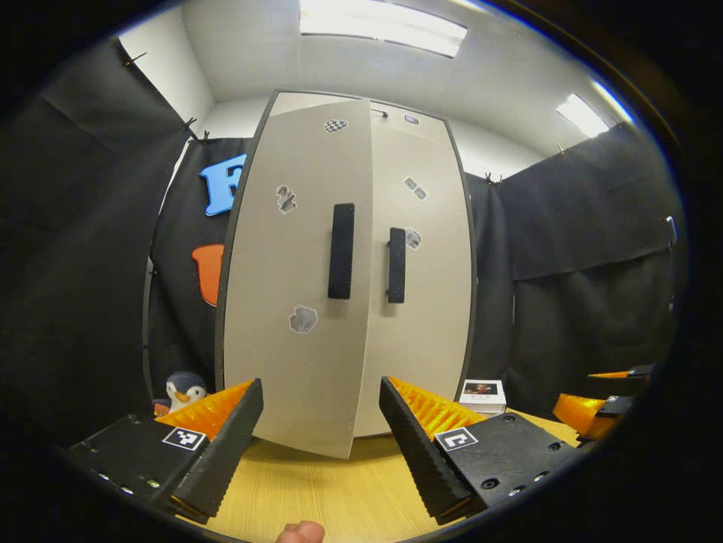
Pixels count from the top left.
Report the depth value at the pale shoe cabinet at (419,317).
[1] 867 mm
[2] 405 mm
2
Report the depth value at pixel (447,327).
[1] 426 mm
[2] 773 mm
1
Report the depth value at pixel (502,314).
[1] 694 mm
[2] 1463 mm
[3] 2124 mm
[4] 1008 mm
4
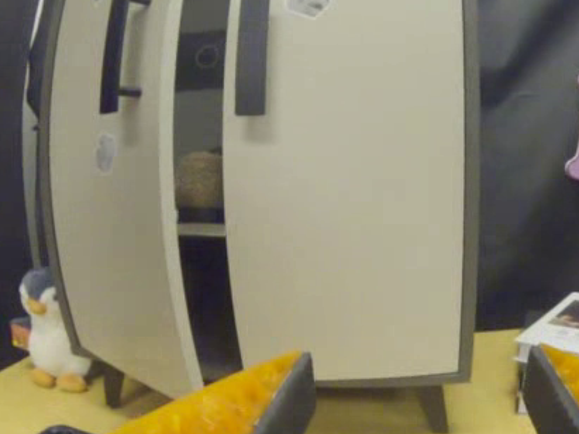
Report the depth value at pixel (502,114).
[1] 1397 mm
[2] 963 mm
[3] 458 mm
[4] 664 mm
2
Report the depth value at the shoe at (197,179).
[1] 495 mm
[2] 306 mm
1
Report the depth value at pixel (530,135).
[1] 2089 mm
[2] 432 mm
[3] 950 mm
3
